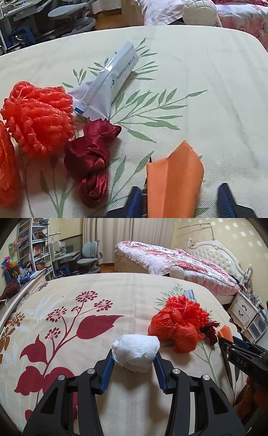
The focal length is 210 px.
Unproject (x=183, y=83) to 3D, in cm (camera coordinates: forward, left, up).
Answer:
(20.1, -4.8, 2.7)

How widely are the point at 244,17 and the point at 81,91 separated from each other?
1.865 feet

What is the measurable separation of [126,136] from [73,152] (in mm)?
50

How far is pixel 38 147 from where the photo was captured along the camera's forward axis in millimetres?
122

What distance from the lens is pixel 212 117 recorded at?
0.530 ft

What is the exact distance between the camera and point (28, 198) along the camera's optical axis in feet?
0.426

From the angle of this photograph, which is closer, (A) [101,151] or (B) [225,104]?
(A) [101,151]

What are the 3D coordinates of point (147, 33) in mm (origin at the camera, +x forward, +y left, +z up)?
(314, -16, 121)

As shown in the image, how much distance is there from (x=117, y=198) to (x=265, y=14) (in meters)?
0.684

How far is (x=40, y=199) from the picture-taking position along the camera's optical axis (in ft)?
0.421

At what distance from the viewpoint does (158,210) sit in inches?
3.99

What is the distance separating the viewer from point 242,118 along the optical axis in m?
0.157

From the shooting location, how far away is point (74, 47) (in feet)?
1.041

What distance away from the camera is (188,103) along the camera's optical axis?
0.178m

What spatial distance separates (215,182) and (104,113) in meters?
0.103

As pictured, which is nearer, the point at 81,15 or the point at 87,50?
the point at 87,50

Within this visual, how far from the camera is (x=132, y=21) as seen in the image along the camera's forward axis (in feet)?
5.997

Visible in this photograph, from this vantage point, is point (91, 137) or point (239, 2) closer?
point (91, 137)

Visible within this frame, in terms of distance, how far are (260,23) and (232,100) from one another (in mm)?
541

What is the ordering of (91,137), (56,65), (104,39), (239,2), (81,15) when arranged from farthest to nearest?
(81,15), (239,2), (104,39), (56,65), (91,137)

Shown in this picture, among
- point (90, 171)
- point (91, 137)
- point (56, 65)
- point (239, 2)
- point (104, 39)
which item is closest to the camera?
point (90, 171)

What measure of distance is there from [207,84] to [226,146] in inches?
3.09

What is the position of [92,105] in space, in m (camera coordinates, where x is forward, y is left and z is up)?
(0.171, 0.034, 0.004)
